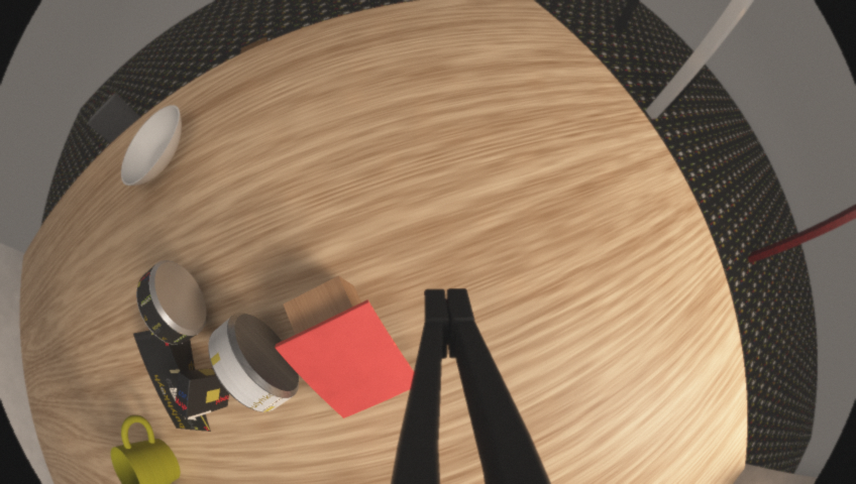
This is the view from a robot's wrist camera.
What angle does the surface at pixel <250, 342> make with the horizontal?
~90°
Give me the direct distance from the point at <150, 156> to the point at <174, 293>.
~319 mm
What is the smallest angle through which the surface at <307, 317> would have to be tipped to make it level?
~0°
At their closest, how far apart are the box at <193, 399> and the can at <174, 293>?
~33 mm
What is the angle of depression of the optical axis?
~73°
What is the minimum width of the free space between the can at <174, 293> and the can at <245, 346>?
~46 mm
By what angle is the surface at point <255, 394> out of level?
~42°
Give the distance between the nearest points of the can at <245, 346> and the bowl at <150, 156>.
~277 mm
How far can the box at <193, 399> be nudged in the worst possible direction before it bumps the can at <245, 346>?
~44 mm
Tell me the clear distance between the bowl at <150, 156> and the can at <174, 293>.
~167 mm
